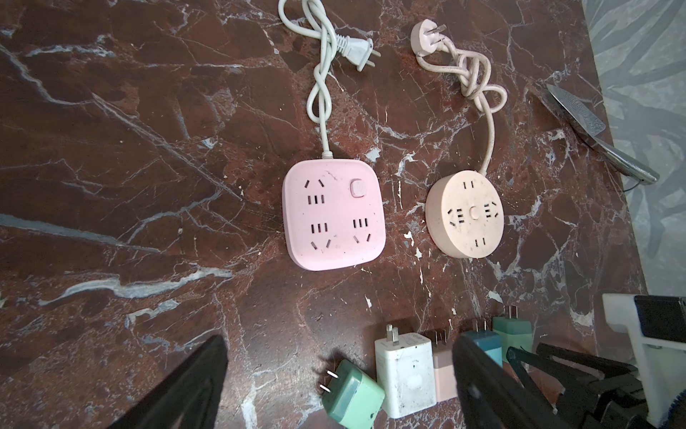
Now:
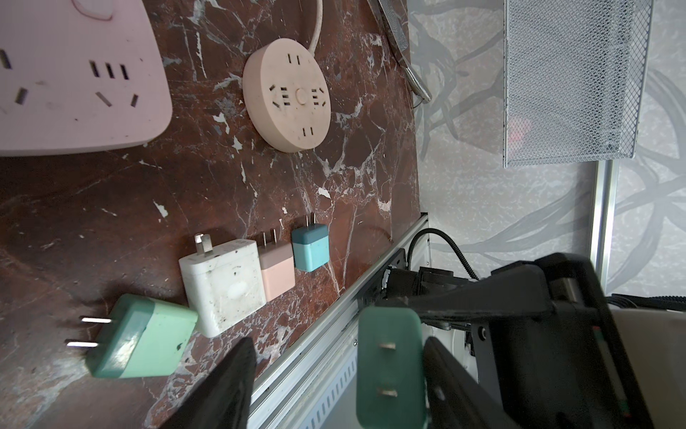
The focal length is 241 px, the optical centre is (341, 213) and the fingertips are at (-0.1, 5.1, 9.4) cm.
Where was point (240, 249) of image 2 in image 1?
[419, 345]
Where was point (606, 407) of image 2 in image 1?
out of view
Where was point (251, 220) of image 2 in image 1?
[425, 317]
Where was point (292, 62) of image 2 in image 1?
[467, 187]
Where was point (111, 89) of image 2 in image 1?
[359, 233]
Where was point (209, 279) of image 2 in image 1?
[396, 365]
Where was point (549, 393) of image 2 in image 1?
out of view
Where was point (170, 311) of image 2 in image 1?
[369, 383]
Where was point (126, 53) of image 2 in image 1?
[368, 211]
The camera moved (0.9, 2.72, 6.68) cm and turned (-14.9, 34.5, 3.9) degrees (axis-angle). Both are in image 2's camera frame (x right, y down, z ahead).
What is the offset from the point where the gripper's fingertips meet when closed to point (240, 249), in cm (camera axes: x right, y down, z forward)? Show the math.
Same point in image 1: (419, 345)
Lens distortion: small
With the camera's turn undone = (419, 345) rotated by (14.9, -34.5, -3.9) degrees = (274, 270)
Parallax in x = 274 - 240 = 34 px
Pixels from centre = 274 - 341 = -67 px
Depth = (focal length * move right - pixels from centre * move ahead) / parallax = (241 * 0.9 - (-67) * 6.68) / 34 = (216.9 - (-447.56)) / 34 = 664.46 / 34 = 19.5 cm
Right of the camera: about -8.2 cm
Down from the camera: about 2.7 cm
Offset = (right, down, depth) - fingertips = (-8.2, 2.7, 19.5) - (-0.1, 5.1, 9.4) = (-8.1, -2.4, 10.1) cm
If I closed now, would that point be between the fingertips? no
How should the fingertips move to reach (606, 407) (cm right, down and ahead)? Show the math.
Same point in image 1: out of view, so can't triangulate
Depth: about 9.2 cm
Right of the camera: about 10.2 cm
Down from the camera: about 6.9 cm
Offset = (right, down, depth) - fingertips = (10.2, 6.9, 9.2) - (-0.1, 5.1, 9.4) = (10.3, 1.8, -0.2) cm
If I closed now, would that point be between the fingertips? no
